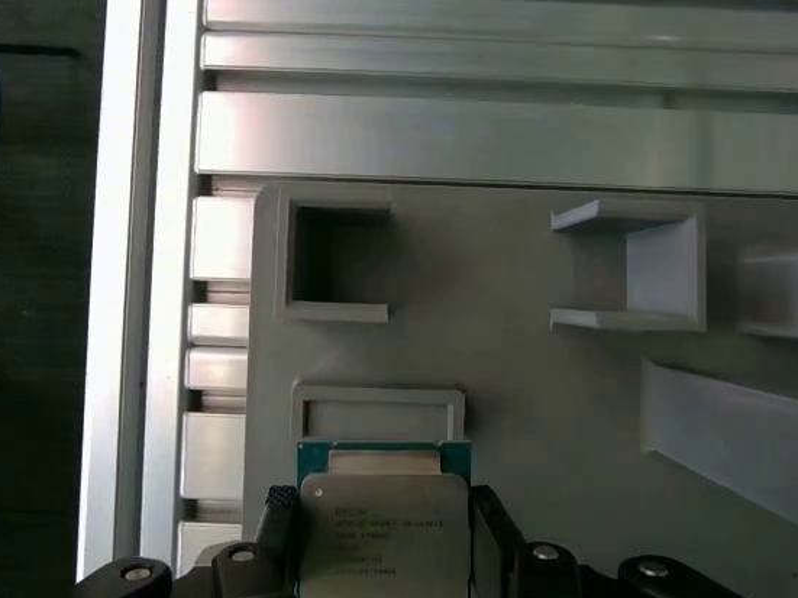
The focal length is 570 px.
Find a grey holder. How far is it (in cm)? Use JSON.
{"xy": [640, 270], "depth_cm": 19.6}
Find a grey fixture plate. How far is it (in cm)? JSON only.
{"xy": [467, 262], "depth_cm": 20.6}
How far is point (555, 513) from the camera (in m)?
0.202
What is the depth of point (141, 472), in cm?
21.2
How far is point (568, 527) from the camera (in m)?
0.202
